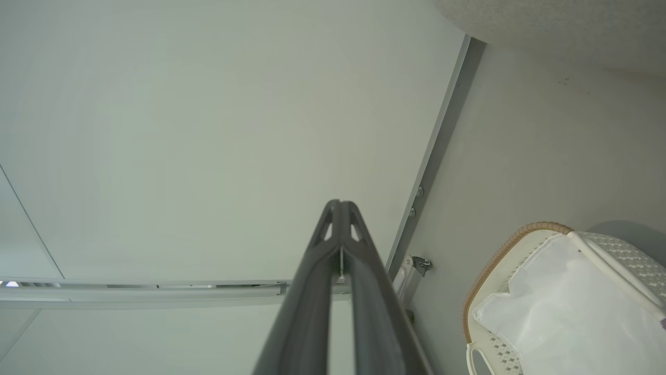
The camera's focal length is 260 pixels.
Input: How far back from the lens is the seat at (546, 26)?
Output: Maybe 0.215 m.
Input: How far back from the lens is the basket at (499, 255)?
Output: Maybe 0.402 m.
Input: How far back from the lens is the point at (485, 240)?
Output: Maybe 0.618 m.
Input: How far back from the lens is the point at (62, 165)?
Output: Maybe 0.622 m.
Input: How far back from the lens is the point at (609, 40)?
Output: Maybe 0.181 m.
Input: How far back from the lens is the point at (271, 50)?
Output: Maybe 0.586 m.
